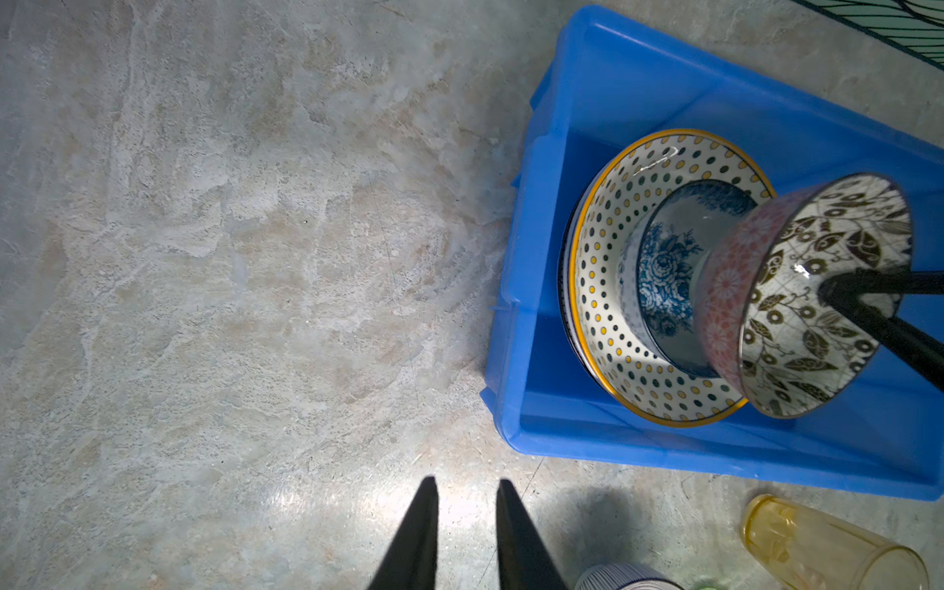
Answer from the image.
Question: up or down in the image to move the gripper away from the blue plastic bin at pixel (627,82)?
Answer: Down

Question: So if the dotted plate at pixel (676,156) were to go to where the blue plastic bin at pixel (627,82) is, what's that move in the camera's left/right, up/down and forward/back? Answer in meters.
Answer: Left by 0.052 m, up by 0.034 m, back by 0.030 m

